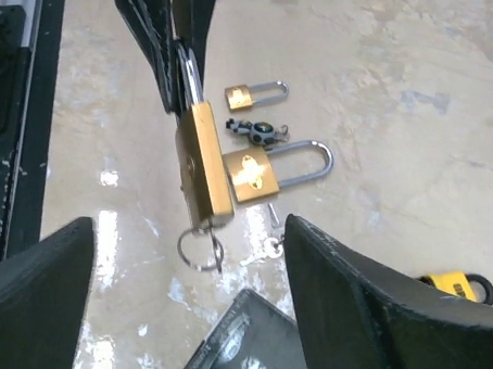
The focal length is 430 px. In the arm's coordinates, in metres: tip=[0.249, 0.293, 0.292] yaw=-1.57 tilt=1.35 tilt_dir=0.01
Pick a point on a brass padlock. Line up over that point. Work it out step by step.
Brass padlock: at (203, 177)
Going straight down, the gripper lands at: (199, 328)
Error right in the picture ≈ 0.006 m
Error up in the picture ≈ 0.028 m
Picture right, in the arm's axes = (cos(yaw), sin(yaw)) = (cos(-1.57), sin(-1.57)) = (0.001, -1.000)
Picture up, in the arm's axes = (-sin(yaw), cos(yaw)) = (1.000, 0.001)
Move = error right · picture right + error up · picture up = 0.006 · (0.001, -1.000) + 0.028 · (1.000, 0.001) = (0.028, -0.006) m
New position = tip + move = (0.249, 0.293) + (0.028, -0.006) = (0.277, 0.287) m
Length of the move = √(0.028² + (-0.006)²) = 0.029 m
Lined up before the move (within 0.02 m)? 0.029 ≥ 0.02, so no
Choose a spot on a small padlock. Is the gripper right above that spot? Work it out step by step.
Small padlock: at (240, 96)
Going straight down, the gripper lands at: (199, 328)
Error right in the picture ≈ 0.048 m
Error up in the picture ≈ 0.252 m
Picture right, in the arm's axes = (cos(yaw), sin(yaw)) = (cos(-1.57), sin(-1.57)) = (0.001, -1.000)
Picture up, in the arm's axes = (-sin(yaw), cos(yaw)) = (1.000, 0.001)
Move = error right · picture right + error up · picture up = 0.048 · (0.001, -1.000) + 0.252 · (1.000, 0.001) = (0.252, -0.048) m
New position = tip + move = (0.249, 0.293) + (0.252, -0.048) = (0.501, 0.245) m
Length of the move = √(0.252² + (-0.048)²) = 0.257 m
Lined up (within 0.02 m)? 0.257 ≥ 0.02, so no
